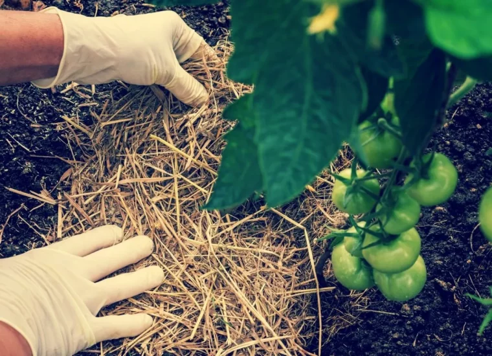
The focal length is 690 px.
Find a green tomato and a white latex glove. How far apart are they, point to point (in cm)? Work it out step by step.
Green tomato: at (391, 251), depth ≈ 66.3 cm
White latex glove: at (130, 52), depth ≈ 98.0 cm
Offset across the image ≈ 39.1 cm
Depth offset = 98.0 - 66.3 = 31.7 cm
Total distance = sqrt(offset across the image^2 + depth offset^2) = sqrt(39.1^2 + 31.7^2) = 50.3 cm
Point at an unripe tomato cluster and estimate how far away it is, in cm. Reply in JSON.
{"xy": [388, 215], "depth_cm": 64.4}
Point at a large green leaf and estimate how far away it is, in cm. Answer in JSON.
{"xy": [238, 160], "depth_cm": 51.6}
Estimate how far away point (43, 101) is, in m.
1.081
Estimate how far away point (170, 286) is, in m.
1.002
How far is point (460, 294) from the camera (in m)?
0.933
